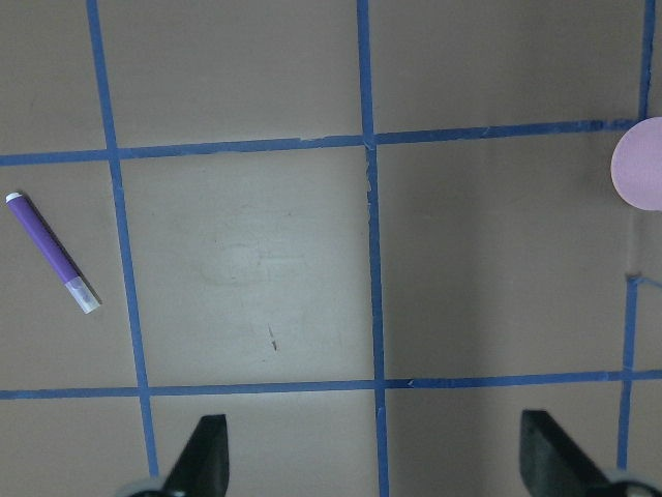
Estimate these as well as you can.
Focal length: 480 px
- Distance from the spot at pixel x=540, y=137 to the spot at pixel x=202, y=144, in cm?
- The distance from the spot at pixel x=202, y=144 to the spot at pixel x=540, y=137 is 30.7 centimeters.
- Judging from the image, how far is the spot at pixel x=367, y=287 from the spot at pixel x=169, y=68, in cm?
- In the real scene, the spot at pixel x=367, y=287 and the spot at pixel x=169, y=68 are separated by 27.1 centimeters, point to point.
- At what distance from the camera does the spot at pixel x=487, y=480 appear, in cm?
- The spot at pixel x=487, y=480 has a depth from the camera of 49.3 centimeters.
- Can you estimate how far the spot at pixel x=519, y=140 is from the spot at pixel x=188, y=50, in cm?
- The distance of the spot at pixel x=188, y=50 from the spot at pixel x=519, y=140 is about 30.8 centimeters.
